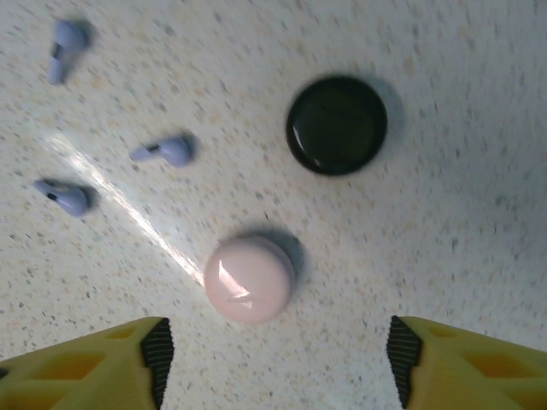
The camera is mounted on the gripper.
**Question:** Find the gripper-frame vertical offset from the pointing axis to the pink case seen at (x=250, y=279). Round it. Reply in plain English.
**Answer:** The up/down offset of the pink case seen at (x=250, y=279) from the tool axis, in the end effector's frame, is 0.04 m down.

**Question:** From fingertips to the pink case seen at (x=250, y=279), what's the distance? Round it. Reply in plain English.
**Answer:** It's 0.08 m.

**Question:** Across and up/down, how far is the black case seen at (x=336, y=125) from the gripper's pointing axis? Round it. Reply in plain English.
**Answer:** Move the gripper 0.03 m right and 0.04 m up.

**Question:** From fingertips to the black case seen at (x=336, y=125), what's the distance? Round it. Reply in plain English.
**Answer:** It's 0.10 m.

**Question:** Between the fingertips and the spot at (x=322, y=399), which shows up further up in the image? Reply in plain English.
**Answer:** In the image, the fingertips appear further up.

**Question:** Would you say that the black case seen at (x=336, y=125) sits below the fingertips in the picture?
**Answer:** No.

